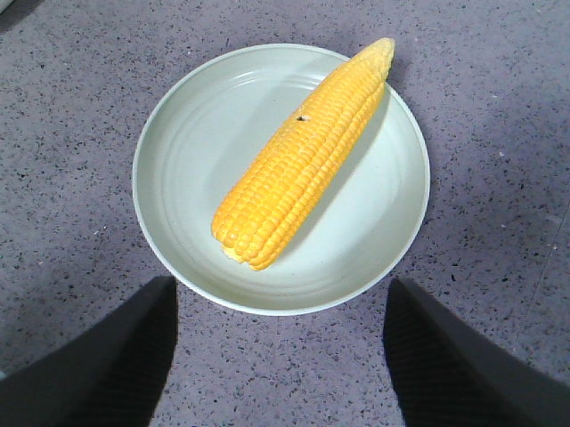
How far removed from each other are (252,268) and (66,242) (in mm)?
134

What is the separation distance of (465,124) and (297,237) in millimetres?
155

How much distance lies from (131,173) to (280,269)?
129 millimetres

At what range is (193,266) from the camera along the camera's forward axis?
0.28 meters

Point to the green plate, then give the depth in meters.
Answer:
(179,178), 0.311 meters

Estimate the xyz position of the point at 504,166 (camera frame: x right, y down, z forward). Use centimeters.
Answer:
(15.6, -2.5, 32.0)

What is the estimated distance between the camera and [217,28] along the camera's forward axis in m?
0.36

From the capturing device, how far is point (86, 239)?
0.30 metres

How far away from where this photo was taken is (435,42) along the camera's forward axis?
1.183 feet

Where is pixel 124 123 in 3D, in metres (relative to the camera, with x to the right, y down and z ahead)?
(-0.122, -0.059, 0.330)

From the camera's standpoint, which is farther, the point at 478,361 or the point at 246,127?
the point at 246,127

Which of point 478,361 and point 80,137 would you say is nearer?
point 478,361

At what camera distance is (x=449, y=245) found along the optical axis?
0.30 metres

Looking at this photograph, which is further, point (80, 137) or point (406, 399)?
point (80, 137)

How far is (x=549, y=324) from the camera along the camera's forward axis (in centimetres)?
28.1

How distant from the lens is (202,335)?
0.907 ft

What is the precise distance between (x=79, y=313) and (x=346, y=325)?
0.17 meters

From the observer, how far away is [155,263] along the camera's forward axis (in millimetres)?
292
